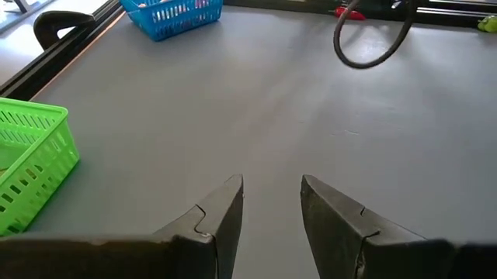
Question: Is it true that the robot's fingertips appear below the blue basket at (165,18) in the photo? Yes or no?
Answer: Yes.

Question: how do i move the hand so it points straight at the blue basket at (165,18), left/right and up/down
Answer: Left: 13.8 cm, up: 10.1 cm.

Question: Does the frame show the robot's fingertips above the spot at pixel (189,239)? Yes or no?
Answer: Yes.

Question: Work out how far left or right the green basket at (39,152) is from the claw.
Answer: Left: 17.2 cm.

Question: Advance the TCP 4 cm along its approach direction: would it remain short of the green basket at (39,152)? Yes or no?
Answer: Yes.

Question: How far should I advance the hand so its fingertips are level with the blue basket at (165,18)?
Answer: 31.3 cm.

